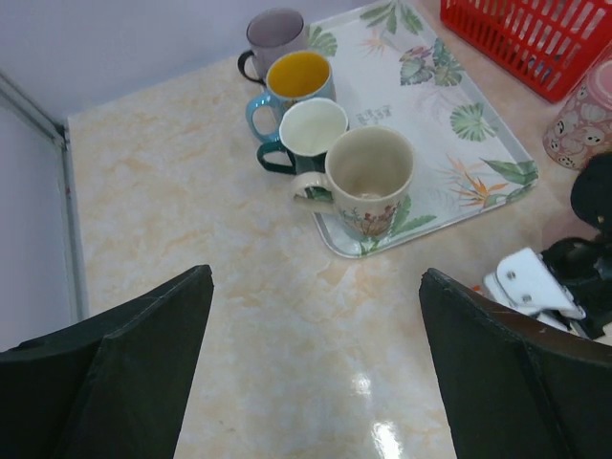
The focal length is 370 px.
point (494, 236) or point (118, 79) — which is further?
point (118, 79)

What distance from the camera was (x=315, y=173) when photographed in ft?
1.32

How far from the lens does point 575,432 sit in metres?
0.06

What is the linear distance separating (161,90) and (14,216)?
1.022 ft

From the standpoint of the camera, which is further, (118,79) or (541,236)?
(118,79)

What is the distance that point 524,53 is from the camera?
0.54 meters

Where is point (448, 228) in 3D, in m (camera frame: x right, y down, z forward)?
(0.184, -0.003, 0.497)

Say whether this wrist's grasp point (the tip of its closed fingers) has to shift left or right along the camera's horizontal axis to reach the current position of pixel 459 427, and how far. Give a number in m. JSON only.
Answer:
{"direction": "right", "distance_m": 0.042}

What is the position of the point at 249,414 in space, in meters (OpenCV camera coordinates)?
(-0.071, 0.213, 0.429)

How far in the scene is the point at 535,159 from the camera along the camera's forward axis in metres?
0.53

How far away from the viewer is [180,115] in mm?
635

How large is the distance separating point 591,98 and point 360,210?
0.31m

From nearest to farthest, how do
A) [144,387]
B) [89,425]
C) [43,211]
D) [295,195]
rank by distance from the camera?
[89,425]
[144,387]
[295,195]
[43,211]

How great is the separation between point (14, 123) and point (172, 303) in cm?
68.6

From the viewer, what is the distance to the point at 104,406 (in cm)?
7.6

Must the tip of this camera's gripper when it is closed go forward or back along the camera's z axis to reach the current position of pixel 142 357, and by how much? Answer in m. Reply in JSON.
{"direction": "back", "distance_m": 0.058}

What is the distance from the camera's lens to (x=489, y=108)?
554mm

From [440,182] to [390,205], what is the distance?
0.573 feet

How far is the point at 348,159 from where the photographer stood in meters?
0.43

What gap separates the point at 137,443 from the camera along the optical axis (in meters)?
0.09

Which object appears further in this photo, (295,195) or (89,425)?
(295,195)

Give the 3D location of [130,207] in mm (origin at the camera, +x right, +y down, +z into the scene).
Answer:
(-275, -34, 567)

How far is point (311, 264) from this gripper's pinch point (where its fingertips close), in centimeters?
35.0

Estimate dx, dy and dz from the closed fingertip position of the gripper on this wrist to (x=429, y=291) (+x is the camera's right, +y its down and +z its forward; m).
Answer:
(0.042, 0.003, -0.015)

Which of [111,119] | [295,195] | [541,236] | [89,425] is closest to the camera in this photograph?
[89,425]

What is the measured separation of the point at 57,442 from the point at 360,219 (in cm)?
36.7

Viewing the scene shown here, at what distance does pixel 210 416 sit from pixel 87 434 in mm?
409
